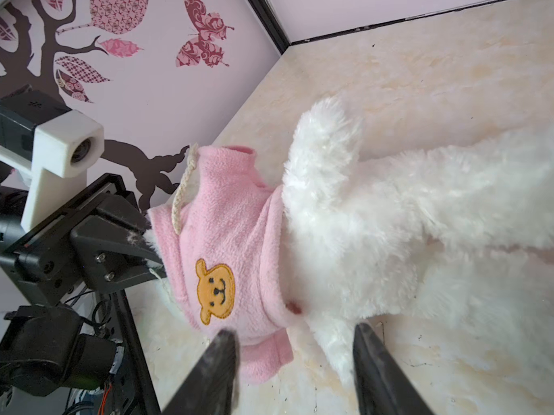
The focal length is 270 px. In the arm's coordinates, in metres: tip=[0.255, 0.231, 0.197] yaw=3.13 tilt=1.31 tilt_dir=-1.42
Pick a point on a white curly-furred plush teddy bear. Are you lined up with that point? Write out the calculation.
White curly-furred plush teddy bear: pixel (440, 227)
Spot straight below the gripper: (419, 413)
Offset right in the image ≈ 0.060 m
Offset up in the image ≈ 0.050 m
Image right, in the arm's axes = (cos(yaw), sin(yaw)) = (cos(3.13), sin(3.13)) = (-1.000, 0.012)
Image up, in the arm's axes = (-sin(yaw), cos(yaw)) = (-0.012, -1.000)
Move = offset right × image right + offset up × image up = 0.060 × (-1.000, 0.012) + 0.050 × (-0.012, -1.000) = (-0.061, -0.049) m
New position = tip + move = (0.255, 0.231) + (-0.061, -0.049) = (0.194, 0.182) m
Distance to move = √((-0.061)² + (-0.049)²) = 0.078 m
Lined up (within 0.02 m)? 0.078 ≥ 0.02, so no
